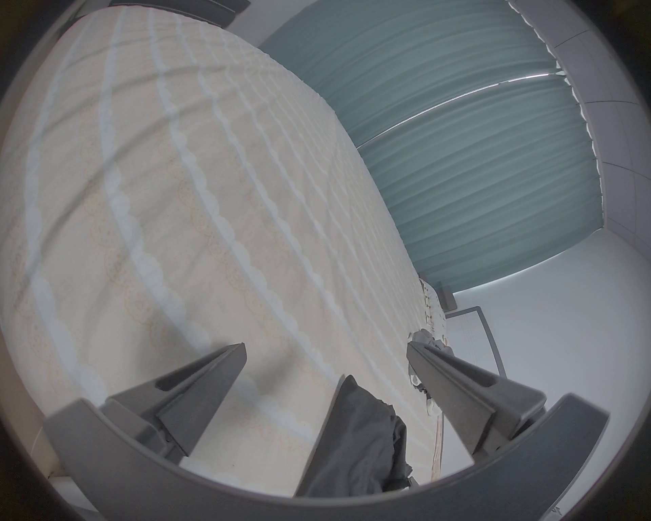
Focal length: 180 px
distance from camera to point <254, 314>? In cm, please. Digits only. 15
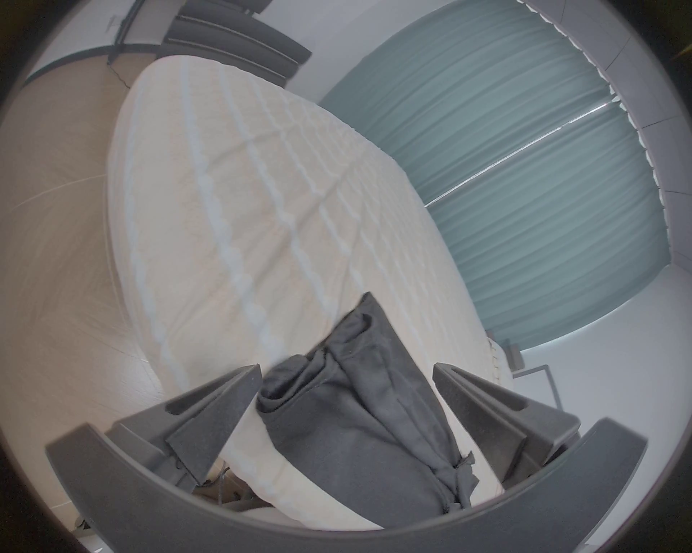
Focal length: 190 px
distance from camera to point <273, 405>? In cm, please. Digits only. 11
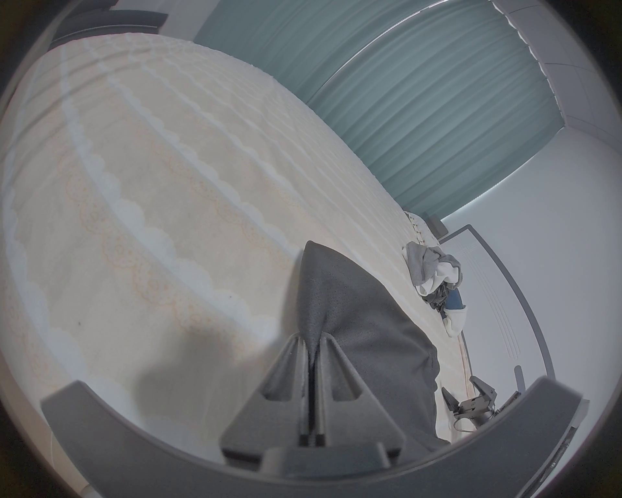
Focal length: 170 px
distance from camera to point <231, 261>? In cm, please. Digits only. 11
